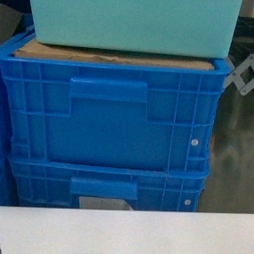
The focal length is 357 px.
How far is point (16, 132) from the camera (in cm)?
52.9
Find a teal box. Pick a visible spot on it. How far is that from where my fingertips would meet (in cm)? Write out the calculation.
Where the fingertips would meet: pixel (146, 245), depth ≈ 10.1 cm
Teal box: pixel (135, 8), depth ≈ 49.8 cm
Ahead = object depth - fingertip depth = 49.8 - 10.1 = 39.7 cm
Right of the fingertips ≈ 2.0 cm
Down from the fingertips ≈ -24.2 cm
Straight-line distance = √(ahead² + right² + down²) = √(39.7² + 2.0² + (-24.2)²) = 46.5 cm
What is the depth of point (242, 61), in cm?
134.4
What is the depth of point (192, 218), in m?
0.524
